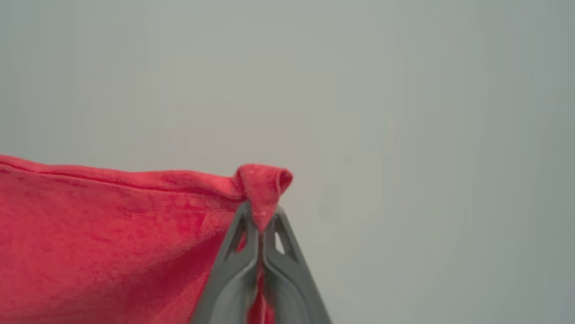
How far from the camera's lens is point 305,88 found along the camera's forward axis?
0.456 meters

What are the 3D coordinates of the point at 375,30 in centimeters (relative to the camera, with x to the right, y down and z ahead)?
(11.2, -17.1, 44.5)

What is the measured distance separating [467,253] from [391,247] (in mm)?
97

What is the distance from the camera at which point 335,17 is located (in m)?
0.449

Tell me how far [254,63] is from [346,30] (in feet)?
0.423

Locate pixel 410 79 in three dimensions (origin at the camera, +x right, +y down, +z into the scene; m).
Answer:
(0.156, -0.106, 0.444)

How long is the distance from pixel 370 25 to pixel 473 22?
12.2 centimetres

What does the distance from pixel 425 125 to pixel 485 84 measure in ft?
0.279

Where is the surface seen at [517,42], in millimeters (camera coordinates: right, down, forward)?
(283, -147, 436)

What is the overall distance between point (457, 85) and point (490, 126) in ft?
0.221

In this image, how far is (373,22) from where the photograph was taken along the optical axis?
44.5 centimetres

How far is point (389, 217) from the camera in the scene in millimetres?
474

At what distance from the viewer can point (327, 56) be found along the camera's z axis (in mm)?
451

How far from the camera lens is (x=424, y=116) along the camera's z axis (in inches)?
17.56

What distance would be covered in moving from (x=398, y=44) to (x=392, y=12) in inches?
1.62

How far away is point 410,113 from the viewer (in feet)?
1.469

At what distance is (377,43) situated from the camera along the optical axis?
445 mm

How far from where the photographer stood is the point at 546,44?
0.440 metres
